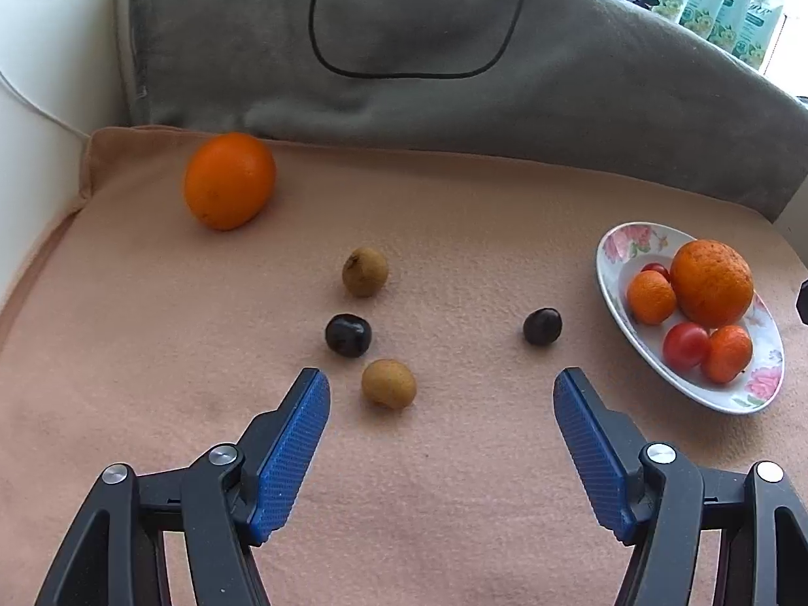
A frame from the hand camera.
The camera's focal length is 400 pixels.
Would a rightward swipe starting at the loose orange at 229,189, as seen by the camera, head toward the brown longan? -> yes
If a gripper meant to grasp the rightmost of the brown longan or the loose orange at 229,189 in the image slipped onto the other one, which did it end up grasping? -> the loose orange
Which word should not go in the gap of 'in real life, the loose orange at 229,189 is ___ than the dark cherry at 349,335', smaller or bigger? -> smaller
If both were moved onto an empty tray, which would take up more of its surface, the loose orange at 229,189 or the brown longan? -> the loose orange
